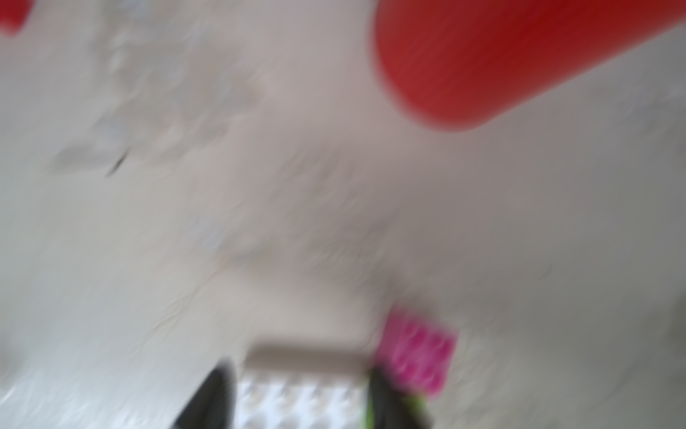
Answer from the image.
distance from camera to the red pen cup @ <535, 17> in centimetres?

12.6 centimeters

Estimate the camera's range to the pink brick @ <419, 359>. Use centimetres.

17.5 centimeters

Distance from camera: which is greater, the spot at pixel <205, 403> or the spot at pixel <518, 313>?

the spot at pixel <518, 313>

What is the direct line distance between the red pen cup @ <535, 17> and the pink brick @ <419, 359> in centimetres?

15.1 centimeters

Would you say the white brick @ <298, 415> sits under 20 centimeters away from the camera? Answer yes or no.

yes

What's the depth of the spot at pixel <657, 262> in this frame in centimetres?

25.1 centimeters

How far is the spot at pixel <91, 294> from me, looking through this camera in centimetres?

15.0 centimeters

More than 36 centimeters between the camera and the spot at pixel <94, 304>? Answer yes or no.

no

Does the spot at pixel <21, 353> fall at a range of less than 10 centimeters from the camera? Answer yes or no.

no

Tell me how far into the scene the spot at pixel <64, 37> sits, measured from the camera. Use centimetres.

15.3 centimeters

